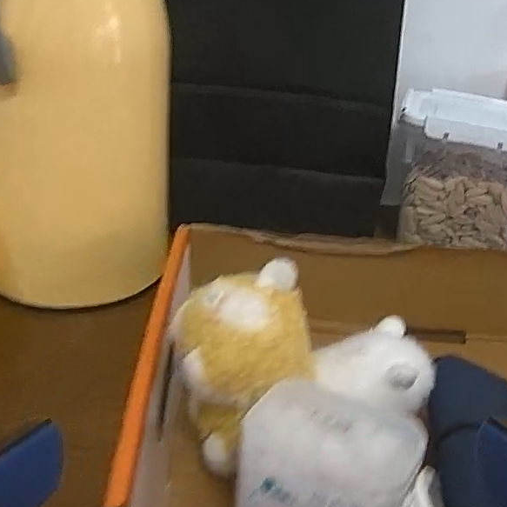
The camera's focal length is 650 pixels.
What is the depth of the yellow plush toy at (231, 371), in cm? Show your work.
True size ≈ 5.5 cm
Opposite edges: (183, 384), (312, 352)
Apparent size = √((312 - 183)² + (384 - 352)²) = 133 px
Depth = focal length · true size / apparent size = 650 · 5.5 / 133 = 26.9 cm
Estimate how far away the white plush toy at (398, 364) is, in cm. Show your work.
True size ≈ 5.2 cm
Opposite edges: (332, 344), (434, 376)
Apparent size = √((434 - 332)² + (376 - 344)²) = 107 px
Depth = focal length · true size / apparent size = 650 · 5.2 / 107 = 31.6 cm
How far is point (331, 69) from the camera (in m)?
0.49
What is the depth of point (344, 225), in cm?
54.6
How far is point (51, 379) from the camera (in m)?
0.36
